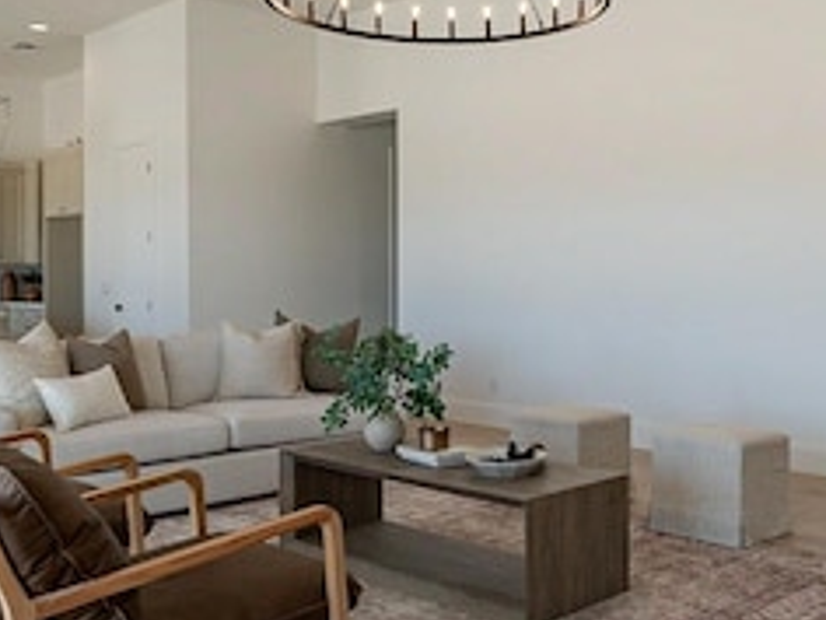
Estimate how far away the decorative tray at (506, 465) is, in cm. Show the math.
Endpoints: (467, 464), (546, 465)
True span ≈ 29.2 cm
Apparent span = sqrt((546 - 467)^2 + (465 - 464)^2) = 79 px
Focal length ≈ 1010 px
Distance = focal length * true span / apparent span = 1010 * 29.2 / 79 = 373.3 cm
